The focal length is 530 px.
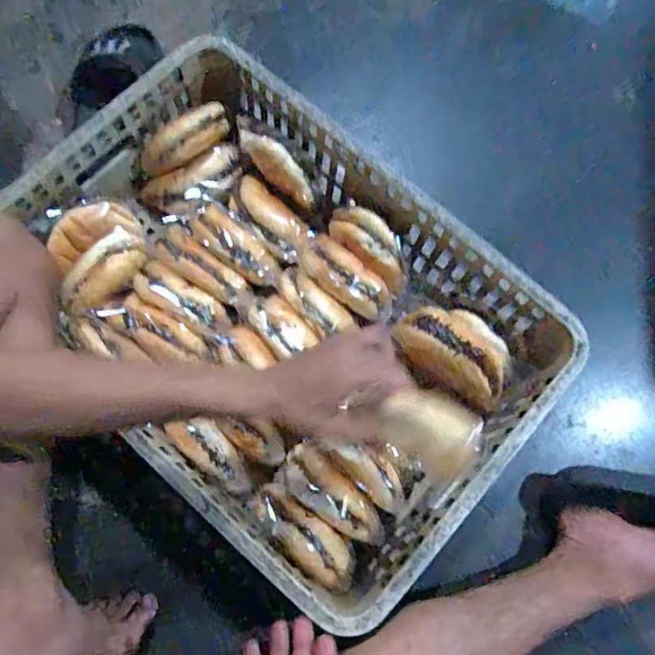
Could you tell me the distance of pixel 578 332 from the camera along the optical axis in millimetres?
602

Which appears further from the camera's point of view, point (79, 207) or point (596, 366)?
point (596, 366)

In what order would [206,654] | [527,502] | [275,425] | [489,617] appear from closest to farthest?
[206,654]
[489,617]
[275,425]
[527,502]

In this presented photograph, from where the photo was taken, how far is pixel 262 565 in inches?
20.21

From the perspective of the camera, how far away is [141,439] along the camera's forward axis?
0.54 meters

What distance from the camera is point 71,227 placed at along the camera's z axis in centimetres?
68.9

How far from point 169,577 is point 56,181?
0.49 meters

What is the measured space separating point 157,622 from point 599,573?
0.46 metres

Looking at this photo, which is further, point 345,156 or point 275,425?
point 345,156

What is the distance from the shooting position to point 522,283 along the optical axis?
0.61 meters

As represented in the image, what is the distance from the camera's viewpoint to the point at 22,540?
1.556 ft

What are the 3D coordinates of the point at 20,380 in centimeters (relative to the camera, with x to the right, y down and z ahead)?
(-21.9, 3.8, 37.4)

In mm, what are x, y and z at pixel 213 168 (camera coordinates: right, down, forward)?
(-158, -218, 736)

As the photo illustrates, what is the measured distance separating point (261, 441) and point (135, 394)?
23.2 centimetres

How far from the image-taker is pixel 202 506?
533mm

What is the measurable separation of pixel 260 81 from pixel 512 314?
441mm

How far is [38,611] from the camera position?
1.517 ft

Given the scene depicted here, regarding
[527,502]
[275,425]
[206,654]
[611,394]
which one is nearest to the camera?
[206,654]

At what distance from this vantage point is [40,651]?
45.0cm

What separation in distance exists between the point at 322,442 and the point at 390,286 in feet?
0.71

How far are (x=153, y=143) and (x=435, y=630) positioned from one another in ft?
2.18

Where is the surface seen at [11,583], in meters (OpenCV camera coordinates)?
(-0.283, 0.229, 0.462)
